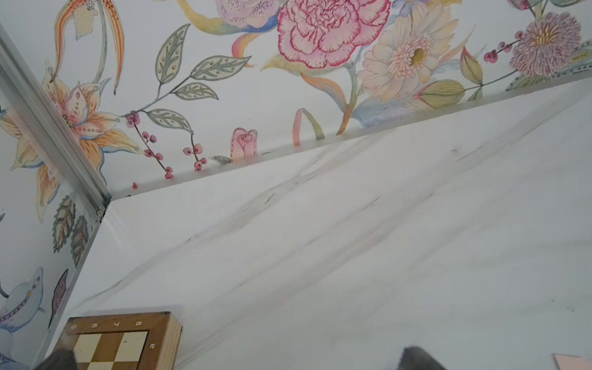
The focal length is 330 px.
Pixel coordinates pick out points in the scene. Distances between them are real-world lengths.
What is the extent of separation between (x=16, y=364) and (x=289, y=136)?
47.1 centimetres

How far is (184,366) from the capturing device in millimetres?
299

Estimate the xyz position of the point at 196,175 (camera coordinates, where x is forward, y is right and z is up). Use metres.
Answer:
(0.546, -0.175, 0.015)

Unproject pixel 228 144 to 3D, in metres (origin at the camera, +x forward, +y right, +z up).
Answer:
(0.537, -0.116, 0.064)

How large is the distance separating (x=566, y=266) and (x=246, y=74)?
39.7 cm

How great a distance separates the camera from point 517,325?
0.292 m

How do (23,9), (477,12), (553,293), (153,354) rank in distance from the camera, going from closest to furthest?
(153,354)
(553,293)
(23,9)
(477,12)

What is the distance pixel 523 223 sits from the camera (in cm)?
35.9

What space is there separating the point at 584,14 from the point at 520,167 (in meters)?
0.260

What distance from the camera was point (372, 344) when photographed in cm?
29.3

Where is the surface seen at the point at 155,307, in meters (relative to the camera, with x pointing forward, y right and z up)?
(0.351, -0.159, -0.129)

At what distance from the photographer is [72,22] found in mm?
399

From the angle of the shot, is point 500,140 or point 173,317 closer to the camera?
point 173,317

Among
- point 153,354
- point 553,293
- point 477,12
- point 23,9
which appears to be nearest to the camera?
point 153,354

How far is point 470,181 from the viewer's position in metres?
0.410

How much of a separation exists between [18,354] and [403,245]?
472 mm

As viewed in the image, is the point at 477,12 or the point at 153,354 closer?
the point at 153,354

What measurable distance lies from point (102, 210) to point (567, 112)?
69.1 cm

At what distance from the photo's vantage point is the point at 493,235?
1.161 feet

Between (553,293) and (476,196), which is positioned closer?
(553,293)

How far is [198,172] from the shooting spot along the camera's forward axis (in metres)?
0.552

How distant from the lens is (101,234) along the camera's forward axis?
45.9cm

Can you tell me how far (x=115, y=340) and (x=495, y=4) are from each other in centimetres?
59.3
